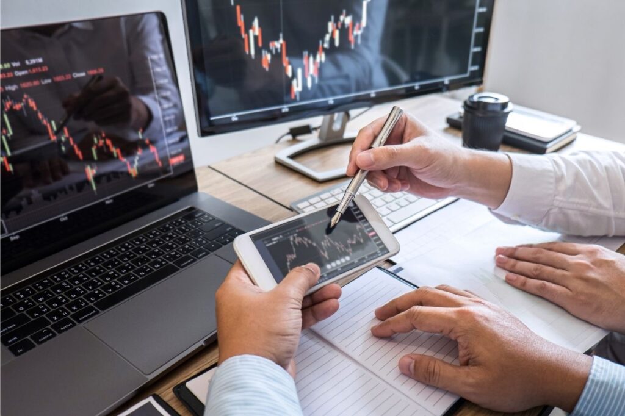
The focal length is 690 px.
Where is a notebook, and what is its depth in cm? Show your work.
Pixel: (357, 360)
Endpoints: (174, 390), (457, 345)
Size in pixels = √((457 - 174)² + (390 - 345)²) = 287 px
Physical size ≈ 23.5 cm
Distance = focal length · physical size / size in pixels = 690 · 23.5 / 287 = 56.5 cm
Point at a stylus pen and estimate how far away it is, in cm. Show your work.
Pixel: (361, 172)
Endpoints: (331, 225), (398, 108)
Size in pixels = √((398 - 331)² + (225 - 108)²) = 135 px
Physical size ≈ 13.1 cm
Distance = focal length · physical size / size in pixels = 690 · 13.1 / 135 = 67.0 cm
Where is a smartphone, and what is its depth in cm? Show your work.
Pixel: (317, 244)
Endpoints: (239, 257), (392, 233)
Size in pixels = √((392 - 239)² + (257 - 233)²) = 155 px
Physical size ≈ 13.6 cm
Distance = focal length · physical size / size in pixels = 690 · 13.6 / 155 = 60.5 cm
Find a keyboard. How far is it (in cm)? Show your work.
Pixel: (382, 202)
Endpoints: (293, 202), (454, 200)
Size in pixels = √((454 - 293)² + (202 - 200)²) = 161 px
Physical size ≈ 18.1 cm
Distance = focal length · physical size / size in pixels = 690 · 18.1 / 161 = 77.6 cm
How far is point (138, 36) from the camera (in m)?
0.699
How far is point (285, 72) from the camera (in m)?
0.801
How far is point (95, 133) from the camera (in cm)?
69.0
